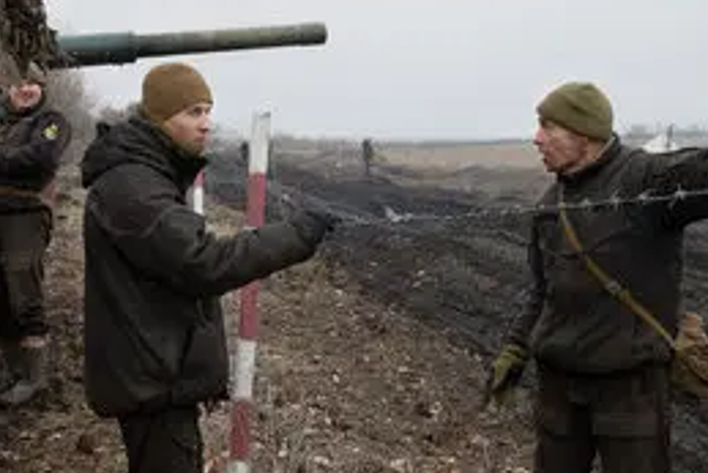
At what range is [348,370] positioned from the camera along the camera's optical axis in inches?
361

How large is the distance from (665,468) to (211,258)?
1939mm

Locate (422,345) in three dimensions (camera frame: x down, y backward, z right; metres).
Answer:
(0.88, -10.43, 0.55)

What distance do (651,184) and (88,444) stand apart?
3.27m

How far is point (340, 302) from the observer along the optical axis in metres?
12.6

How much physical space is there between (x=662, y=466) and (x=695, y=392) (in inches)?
11.4

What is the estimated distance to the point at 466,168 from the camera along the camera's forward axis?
47758 mm

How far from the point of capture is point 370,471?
21.4 ft

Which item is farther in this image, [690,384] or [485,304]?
[485,304]

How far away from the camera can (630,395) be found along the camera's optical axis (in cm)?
454

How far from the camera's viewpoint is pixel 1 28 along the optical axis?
12.2 feet

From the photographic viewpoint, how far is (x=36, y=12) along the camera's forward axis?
12.4 ft

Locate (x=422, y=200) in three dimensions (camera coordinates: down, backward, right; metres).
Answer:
(-0.74, -26.26, 1.39)

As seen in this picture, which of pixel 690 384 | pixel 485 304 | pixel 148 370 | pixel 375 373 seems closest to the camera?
pixel 148 370

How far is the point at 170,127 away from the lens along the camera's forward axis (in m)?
3.90

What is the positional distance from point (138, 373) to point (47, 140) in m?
3.67

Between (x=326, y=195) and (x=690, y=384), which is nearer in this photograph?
(x=690, y=384)

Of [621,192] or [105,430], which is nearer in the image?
[621,192]

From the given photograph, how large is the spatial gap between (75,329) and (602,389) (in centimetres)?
568

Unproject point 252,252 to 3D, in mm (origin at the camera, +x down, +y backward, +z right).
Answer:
(47, -3628, -292)

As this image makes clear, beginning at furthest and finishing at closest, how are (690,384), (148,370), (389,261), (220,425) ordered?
(389,261) > (220,425) > (690,384) > (148,370)

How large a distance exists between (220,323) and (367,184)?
26.8 m

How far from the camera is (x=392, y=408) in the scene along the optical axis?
8.10m
